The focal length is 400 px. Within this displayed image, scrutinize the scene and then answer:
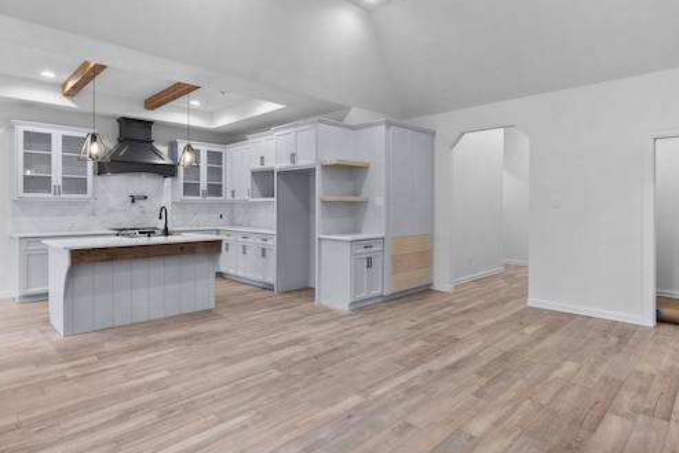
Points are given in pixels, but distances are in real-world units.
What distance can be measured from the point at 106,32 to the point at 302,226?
3.57 m

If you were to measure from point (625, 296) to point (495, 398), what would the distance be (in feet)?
8.84

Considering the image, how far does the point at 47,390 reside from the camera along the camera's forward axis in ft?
9.86

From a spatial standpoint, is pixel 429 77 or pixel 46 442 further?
pixel 429 77

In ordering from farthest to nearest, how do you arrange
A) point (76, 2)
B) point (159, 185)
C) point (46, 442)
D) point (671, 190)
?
point (159, 185) → point (671, 190) → point (76, 2) → point (46, 442)

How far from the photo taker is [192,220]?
769cm

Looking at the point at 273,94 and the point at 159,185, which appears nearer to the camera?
the point at 273,94

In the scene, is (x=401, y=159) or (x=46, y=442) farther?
(x=401, y=159)

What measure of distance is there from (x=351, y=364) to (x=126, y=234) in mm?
3945

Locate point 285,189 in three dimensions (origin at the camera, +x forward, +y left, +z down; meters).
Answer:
(6.05, 0.79, -0.57)

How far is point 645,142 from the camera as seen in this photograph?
13.4ft

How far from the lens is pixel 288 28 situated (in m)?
4.30

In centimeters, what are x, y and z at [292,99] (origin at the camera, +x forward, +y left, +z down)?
(531, 61, -170)

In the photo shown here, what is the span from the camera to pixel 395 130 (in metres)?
5.46

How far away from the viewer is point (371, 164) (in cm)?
554

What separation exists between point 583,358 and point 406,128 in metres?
3.57

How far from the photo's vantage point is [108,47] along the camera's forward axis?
3.68 m

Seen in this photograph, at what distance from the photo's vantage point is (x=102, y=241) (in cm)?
455

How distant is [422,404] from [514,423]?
1.86 feet

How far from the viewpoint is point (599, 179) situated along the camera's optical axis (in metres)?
4.43

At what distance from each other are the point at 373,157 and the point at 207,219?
3942mm

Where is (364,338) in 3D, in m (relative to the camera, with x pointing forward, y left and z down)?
(3.98, -0.25, 1.08)

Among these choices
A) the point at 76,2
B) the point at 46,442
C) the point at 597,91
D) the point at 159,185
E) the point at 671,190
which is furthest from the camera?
the point at 159,185
